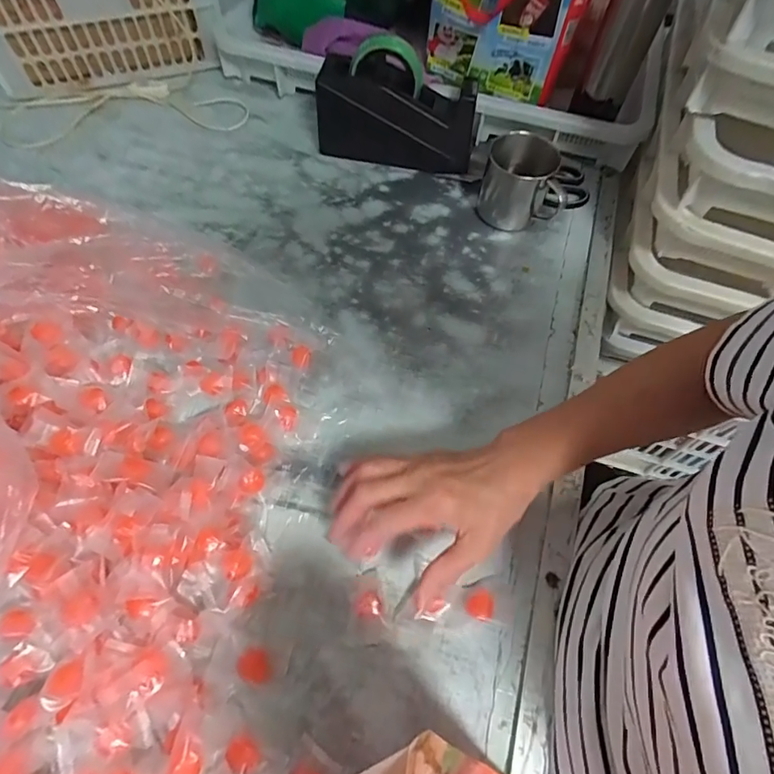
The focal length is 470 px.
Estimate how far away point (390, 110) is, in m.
0.57
